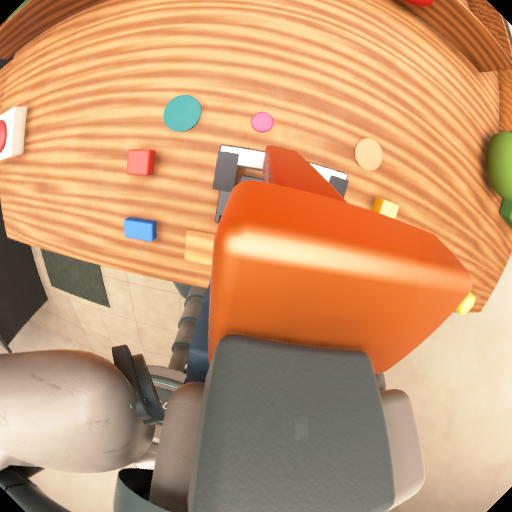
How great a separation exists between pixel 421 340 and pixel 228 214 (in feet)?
0.182

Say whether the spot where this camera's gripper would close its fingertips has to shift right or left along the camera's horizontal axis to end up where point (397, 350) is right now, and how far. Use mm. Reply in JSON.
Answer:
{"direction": "right", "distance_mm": 35}

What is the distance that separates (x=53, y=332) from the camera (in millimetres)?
2088

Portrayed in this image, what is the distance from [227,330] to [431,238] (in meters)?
0.051

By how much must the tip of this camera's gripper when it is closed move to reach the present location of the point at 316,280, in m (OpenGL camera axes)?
(0.007, -0.019, 0.124)

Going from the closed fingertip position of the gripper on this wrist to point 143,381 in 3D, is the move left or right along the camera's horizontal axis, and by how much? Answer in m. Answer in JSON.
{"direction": "left", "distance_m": 0.032}

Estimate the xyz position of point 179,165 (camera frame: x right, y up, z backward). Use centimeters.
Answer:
(-17.4, 20.6, -42.1)

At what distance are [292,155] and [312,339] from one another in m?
0.149

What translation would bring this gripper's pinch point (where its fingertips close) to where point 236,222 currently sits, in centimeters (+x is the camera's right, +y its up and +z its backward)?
(-0.3, -1.2, 12.6)

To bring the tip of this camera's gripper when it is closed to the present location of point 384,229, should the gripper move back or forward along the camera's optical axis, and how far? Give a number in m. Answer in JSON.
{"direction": "back", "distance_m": 0.118}

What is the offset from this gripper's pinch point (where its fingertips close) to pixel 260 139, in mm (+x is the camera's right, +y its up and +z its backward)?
(9, 235, -249)

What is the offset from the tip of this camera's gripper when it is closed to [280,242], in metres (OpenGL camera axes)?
(0.002, -0.014, 0.126)

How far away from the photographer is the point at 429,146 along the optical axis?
376mm

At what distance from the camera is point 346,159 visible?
0.414m

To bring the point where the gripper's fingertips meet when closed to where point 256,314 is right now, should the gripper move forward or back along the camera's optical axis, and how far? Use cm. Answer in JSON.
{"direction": "back", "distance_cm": 12.0}

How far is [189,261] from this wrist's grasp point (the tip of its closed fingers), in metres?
0.414

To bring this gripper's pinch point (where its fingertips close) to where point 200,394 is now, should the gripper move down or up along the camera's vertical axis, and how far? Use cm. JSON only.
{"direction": "down", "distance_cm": 4.7}

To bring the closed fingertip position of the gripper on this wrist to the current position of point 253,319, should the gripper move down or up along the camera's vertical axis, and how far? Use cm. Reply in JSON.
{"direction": "down", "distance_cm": 2.6}

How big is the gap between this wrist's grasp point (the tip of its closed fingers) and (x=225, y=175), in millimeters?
74

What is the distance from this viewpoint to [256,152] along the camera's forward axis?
175mm
